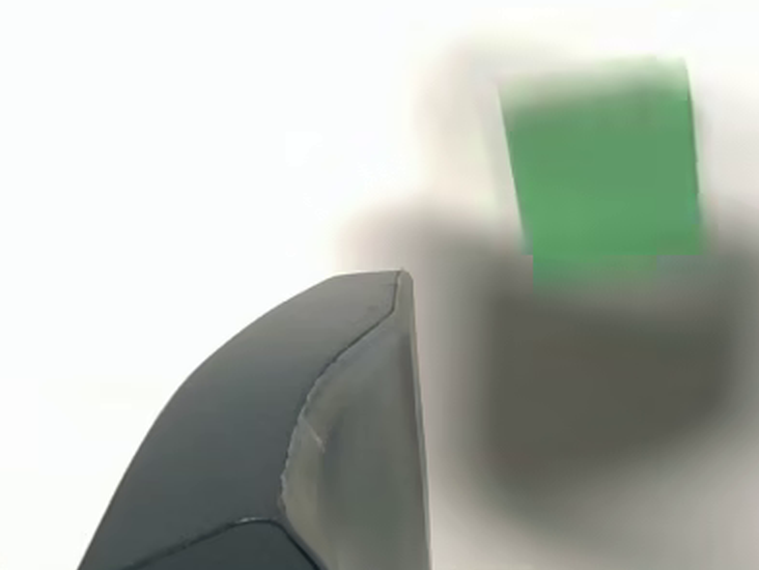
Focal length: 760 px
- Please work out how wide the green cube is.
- 0.040 metres
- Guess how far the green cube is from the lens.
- 0.170 metres
